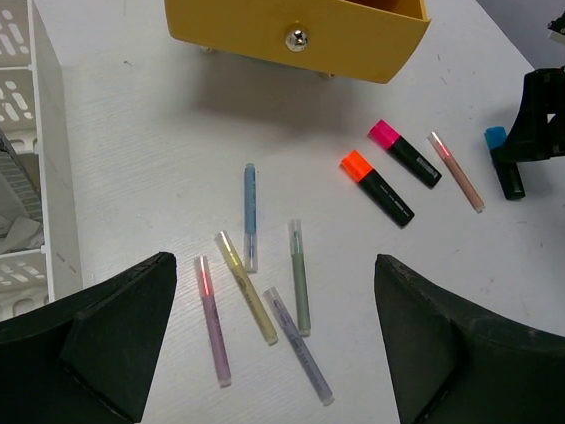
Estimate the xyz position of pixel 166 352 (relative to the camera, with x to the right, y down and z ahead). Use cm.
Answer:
(-10.3, 12.5, 34.8)

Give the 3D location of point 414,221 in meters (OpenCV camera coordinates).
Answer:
(0.156, 0.011, 0.463)

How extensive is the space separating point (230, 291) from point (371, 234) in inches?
6.73

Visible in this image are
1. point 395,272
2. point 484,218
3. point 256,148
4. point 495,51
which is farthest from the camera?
point 495,51

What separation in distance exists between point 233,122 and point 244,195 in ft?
0.310

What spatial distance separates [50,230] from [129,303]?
0.217 m

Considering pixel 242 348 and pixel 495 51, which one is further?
pixel 495 51

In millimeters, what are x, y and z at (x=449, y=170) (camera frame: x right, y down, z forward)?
(217, -54, 506)

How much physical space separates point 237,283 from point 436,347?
0.314m

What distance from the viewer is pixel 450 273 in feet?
1.465

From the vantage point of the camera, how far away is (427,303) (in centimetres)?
9.2

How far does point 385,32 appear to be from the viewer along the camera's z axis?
1.135ft

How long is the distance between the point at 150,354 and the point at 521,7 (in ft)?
2.637

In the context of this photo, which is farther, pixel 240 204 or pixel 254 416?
pixel 240 204

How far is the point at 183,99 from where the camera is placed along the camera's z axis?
0.455 metres

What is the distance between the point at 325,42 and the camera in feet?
1.169

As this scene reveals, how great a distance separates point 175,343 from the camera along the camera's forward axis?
1.156ft

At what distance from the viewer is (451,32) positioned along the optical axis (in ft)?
2.036

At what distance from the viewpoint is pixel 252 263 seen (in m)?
0.393

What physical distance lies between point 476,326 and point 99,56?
19.38 inches

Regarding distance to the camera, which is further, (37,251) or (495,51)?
(495,51)

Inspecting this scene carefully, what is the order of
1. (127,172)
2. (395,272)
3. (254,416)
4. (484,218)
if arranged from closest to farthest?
(395,272) → (254,416) → (127,172) → (484,218)

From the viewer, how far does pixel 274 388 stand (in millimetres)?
356
